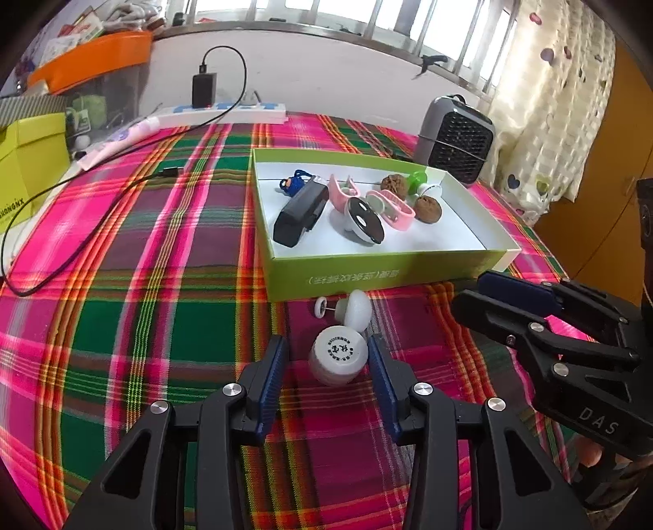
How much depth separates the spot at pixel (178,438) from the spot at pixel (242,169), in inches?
7.0

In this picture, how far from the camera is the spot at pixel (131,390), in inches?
3.5

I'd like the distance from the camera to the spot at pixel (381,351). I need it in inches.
4.1

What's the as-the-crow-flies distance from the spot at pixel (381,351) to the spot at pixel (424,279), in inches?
3.5

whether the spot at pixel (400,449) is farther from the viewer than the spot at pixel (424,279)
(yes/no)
No.

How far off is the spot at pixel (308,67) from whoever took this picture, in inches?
16.7

